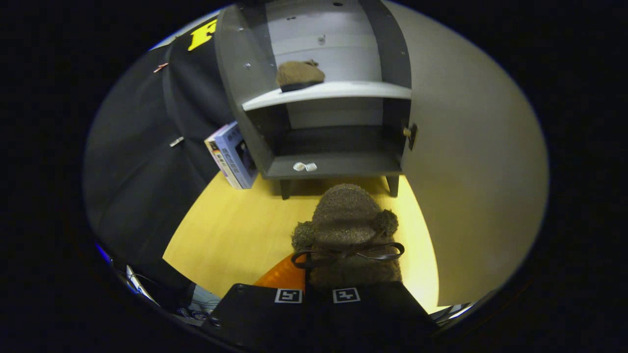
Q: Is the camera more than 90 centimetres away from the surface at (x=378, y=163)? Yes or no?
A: no
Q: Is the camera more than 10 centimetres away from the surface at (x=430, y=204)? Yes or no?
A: yes
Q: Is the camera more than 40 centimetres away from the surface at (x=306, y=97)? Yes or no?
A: no
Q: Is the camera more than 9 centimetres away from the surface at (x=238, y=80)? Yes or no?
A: yes
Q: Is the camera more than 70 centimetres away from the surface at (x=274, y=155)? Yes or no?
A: no
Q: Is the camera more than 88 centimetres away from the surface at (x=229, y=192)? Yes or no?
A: no
